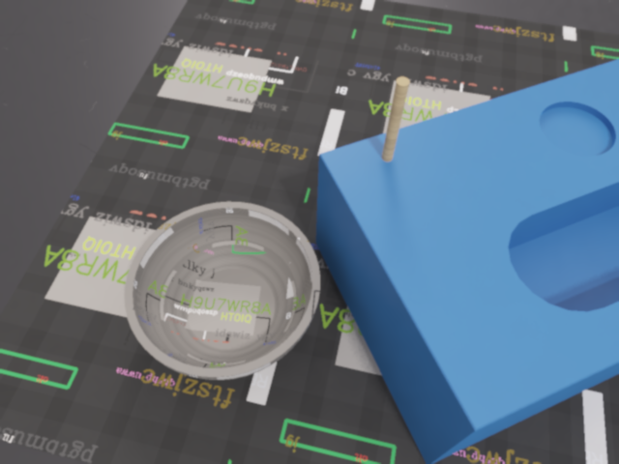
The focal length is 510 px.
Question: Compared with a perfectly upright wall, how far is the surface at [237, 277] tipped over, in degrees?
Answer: 90°

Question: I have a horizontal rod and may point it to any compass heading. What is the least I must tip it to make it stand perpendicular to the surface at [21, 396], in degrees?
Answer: 90°

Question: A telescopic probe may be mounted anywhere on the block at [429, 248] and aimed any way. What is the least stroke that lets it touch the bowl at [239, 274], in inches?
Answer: 0.5 inches

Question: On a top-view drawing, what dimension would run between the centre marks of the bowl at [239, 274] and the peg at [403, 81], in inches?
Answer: 3.4 inches

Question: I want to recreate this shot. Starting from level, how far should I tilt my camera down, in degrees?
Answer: 58°

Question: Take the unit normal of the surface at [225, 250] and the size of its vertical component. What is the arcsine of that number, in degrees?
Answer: 46°

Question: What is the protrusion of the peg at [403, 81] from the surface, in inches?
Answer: 1.7 inches

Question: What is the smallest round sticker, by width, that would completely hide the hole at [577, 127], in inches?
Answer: 1.4 inches

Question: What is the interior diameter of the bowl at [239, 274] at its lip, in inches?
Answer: 3.4 inches

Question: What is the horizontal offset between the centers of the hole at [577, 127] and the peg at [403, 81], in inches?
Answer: 3.7 inches

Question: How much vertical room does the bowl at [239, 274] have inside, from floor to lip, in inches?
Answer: 1.2 inches

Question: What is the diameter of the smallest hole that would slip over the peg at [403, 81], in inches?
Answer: 0.2 inches

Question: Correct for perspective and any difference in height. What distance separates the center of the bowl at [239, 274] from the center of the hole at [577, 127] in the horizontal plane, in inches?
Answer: 7.0 inches

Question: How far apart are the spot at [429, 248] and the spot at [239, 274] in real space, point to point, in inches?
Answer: 4.6 inches

